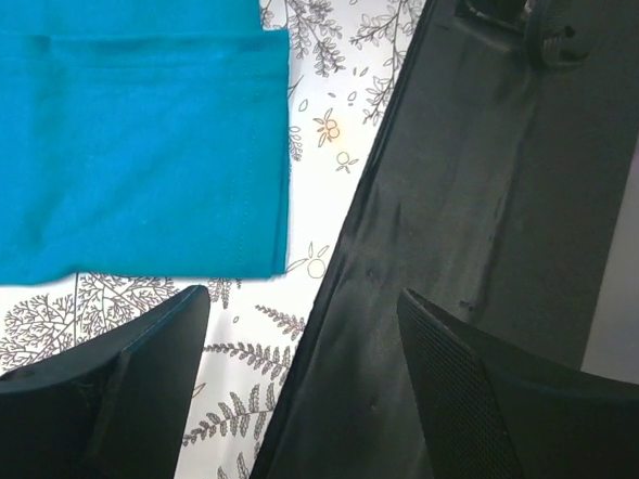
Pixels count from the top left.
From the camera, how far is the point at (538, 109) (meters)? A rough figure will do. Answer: I'd say 0.21 m.
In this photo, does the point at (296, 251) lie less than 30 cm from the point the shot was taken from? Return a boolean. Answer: true
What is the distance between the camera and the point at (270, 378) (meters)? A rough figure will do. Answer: I'd say 0.18 m.
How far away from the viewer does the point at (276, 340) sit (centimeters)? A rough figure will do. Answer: 18 cm from the camera.
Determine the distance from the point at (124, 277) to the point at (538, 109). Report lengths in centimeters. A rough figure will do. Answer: They're about 21 cm apart.
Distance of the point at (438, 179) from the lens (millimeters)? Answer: Approximately 200 mm.
